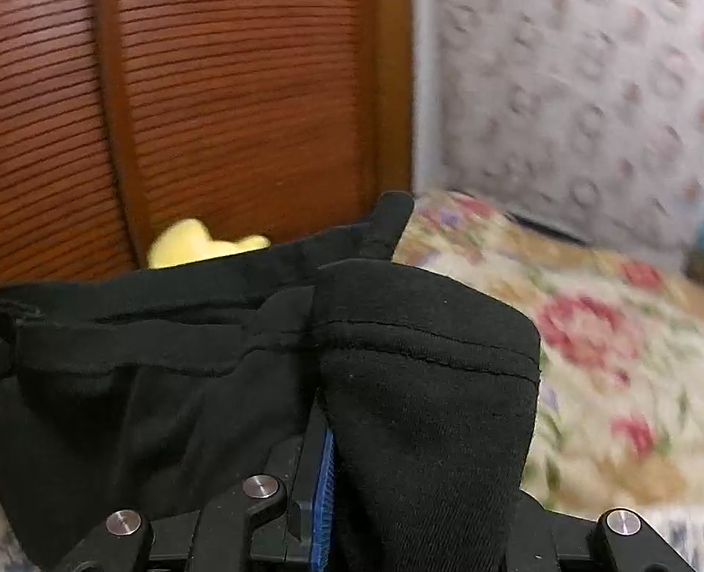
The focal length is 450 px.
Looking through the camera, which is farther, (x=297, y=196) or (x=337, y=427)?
(x=297, y=196)

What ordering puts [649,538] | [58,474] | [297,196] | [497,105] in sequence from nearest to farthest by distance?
1. [649,538]
2. [58,474]
3. [297,196]
4. [497,105]

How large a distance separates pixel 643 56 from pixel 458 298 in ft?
6.10

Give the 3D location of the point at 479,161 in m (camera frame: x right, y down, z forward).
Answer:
(0.607, -0.595, 2.048)

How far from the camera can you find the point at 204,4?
76.7 cm

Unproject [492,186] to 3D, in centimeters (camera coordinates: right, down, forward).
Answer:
(67.0, -47.5, 205.3)

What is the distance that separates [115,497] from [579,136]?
1.96 metres

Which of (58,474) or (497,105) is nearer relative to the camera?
(58,474)

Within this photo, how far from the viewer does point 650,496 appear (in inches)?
20.26

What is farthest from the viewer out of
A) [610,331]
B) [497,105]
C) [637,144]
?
[497,105]

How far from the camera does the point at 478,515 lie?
62 mm

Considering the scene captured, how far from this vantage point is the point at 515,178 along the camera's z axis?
1.95 meters

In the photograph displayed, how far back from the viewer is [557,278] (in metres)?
1.08

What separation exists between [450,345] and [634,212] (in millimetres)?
1929

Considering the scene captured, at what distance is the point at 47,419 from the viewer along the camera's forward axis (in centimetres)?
15.8

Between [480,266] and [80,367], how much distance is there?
1.09 meters

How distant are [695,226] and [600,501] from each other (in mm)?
1462

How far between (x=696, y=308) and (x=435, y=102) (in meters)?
1.59

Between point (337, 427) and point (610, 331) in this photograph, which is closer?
point (337, 427)

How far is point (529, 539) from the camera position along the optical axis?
59 millimetres

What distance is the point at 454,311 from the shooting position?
0.295 ft

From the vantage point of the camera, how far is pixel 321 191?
1203mm

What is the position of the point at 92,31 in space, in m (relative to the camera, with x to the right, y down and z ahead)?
(-0.501, -0.481, 0.659)
